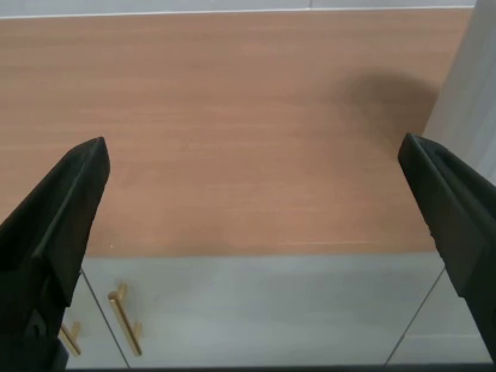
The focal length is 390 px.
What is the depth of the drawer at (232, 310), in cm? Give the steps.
Real span ~ 40.2 cm
Opposite edges: (104, 313), (416, 308)
Span in the image = sqrt((416 - 104)**2 + (313 - 308)**2) = 312 px
Depth = focal length * real span / span in the image = 390 * 40.2 / 312 = 50.3 cm
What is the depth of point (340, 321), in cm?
51.6
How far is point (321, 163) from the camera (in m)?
0.46
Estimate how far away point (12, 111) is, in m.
0.54
